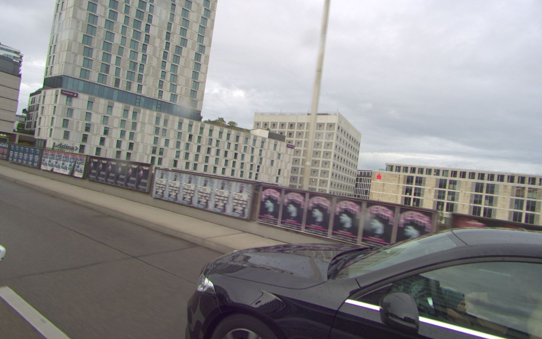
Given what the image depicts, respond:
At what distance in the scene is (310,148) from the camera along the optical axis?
22.4 ft

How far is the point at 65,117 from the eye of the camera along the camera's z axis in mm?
75467

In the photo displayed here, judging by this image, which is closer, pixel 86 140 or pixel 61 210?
pixel 61 210

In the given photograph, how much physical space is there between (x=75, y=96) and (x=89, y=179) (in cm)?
8140

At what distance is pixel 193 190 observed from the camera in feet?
26.5

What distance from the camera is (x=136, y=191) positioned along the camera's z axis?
31.1 ft

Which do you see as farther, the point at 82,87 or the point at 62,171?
the point at 82,87

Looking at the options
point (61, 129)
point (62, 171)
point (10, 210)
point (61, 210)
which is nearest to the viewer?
point (10, 210)

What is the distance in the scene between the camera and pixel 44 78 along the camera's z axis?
266 ft

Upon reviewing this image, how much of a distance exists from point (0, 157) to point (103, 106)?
73013 mm

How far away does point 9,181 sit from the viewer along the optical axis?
11.1m

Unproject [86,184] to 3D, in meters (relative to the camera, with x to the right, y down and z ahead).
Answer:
(-7.09, 0.56, 11.05)

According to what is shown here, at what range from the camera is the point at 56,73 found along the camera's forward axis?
77343mm

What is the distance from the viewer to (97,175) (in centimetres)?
1068

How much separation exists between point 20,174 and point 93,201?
784cm

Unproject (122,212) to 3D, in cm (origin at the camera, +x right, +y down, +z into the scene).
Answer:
(-383, 106, 739)

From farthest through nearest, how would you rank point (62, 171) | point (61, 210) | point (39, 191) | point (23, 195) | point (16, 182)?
point (62, 171), point (16, 182), point (39, 191), point (23, 195), point (61, 210)

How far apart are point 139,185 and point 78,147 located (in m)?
82.8

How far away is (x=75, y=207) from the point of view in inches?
310

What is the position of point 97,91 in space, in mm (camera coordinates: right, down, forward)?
(-47385, -20526, 79056)

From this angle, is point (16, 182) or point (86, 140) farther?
point (86, 140)

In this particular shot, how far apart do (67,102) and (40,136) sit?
1280 cm

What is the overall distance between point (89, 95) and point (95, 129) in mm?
8631
